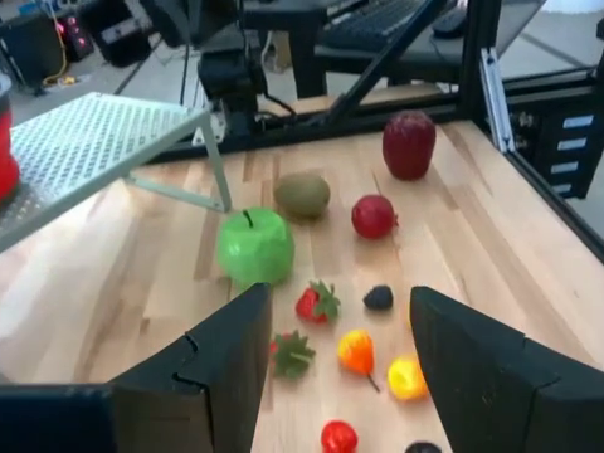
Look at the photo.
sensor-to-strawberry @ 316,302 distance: 36.3 cm.
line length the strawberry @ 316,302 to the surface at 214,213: 22.6 cm.
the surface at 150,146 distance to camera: 39.8 cm.
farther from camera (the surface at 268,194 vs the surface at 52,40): The surface at 52,40.
